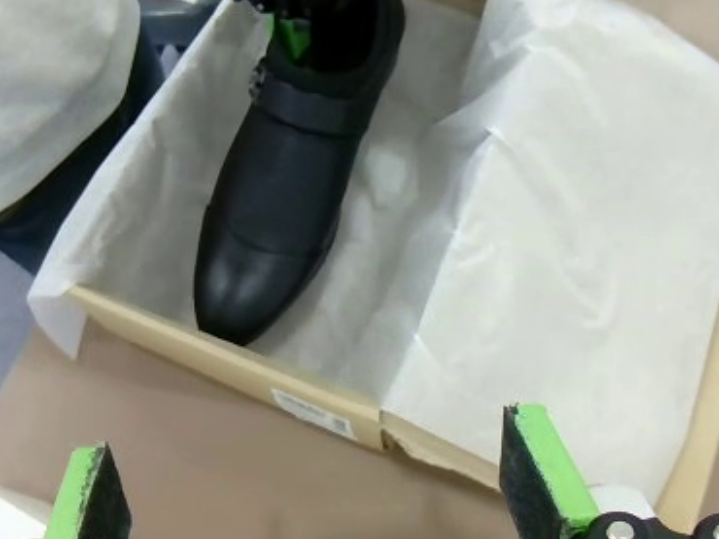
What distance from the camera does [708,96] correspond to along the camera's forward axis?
1.534 ft

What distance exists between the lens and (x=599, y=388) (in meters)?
0.418

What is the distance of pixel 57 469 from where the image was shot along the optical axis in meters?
0.476

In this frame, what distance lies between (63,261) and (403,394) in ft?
0.719

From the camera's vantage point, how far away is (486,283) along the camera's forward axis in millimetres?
388

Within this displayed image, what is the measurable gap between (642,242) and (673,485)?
0.161 metres

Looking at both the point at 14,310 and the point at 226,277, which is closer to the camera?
the point at 226,277

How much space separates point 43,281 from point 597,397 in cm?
35.1

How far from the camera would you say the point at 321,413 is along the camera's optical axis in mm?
400

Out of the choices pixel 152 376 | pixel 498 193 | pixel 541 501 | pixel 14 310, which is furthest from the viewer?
pixel 14 310

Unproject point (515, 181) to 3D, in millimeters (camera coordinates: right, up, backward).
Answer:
(93, 51, -410)

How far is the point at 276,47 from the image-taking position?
1.392 ft

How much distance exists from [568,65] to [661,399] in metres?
0.224

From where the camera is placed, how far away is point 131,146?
0.430m

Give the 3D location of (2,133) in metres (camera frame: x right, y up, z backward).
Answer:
(-0.325, 0.125, -0.582)

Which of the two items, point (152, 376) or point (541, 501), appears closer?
point (541, 501)

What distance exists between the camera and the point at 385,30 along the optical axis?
0.427 m

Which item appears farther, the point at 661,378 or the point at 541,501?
the point at 661,378

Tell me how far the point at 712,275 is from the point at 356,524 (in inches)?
11.74

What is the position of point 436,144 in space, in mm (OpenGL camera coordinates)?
(54, 87, -489)

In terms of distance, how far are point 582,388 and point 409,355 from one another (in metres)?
0.122

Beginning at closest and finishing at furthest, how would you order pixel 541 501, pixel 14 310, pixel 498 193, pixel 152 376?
pixel 541 501 < pixel 498 193 < pixel 152 376 < pixel 14 310

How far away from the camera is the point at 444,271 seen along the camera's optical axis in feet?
1.249
